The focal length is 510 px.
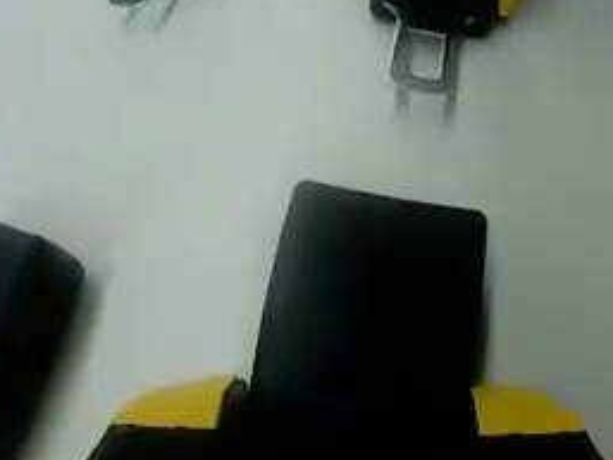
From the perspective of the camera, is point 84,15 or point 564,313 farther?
point 84,15

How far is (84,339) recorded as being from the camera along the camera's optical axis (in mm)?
142

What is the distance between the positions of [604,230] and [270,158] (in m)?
0.113

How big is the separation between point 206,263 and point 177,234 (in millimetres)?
14

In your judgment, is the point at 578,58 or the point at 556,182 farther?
the point at 578,58

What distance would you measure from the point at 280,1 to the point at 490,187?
0.118 m

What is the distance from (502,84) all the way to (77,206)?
0.523 ft

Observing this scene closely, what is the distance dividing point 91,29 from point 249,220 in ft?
0.408

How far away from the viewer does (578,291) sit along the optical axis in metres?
0.138

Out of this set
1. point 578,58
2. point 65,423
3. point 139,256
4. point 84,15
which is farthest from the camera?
point 84,15

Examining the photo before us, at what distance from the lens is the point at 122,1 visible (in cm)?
19.9

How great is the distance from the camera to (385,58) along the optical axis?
18.0 cm

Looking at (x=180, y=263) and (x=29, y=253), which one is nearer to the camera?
(x=29, y=253)

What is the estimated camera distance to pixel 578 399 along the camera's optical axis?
12.4 centimetres

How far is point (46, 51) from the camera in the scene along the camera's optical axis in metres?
0.196

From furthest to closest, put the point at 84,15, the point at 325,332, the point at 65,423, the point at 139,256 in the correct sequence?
the point at 84,15 > the point at 139,256 > the point at 65,423 > the point at 325,332

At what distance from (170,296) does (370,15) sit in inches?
5.28

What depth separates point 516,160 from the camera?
158 millimetres

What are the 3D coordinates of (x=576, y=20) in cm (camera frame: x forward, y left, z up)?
(18.6, -11.9, 8.9)

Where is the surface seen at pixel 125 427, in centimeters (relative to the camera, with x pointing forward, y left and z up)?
(9.1, 3.6, -4.0)

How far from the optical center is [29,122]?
17.9cm

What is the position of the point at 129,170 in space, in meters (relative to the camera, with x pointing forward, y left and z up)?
(0.166, 0.061, 0.019)

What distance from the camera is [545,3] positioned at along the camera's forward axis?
19.1 cm
